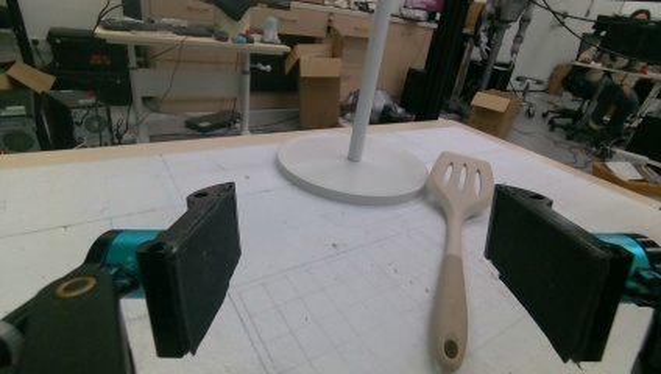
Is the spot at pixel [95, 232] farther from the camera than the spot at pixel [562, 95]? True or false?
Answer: false
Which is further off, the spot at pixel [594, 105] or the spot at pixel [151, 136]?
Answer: The spot at pixel [594, 105] is further.
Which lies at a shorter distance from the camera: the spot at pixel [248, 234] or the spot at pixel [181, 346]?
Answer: Looks like the spot at pixel [181, 346].
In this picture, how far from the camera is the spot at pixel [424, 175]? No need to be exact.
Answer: Approximately 457 mm.
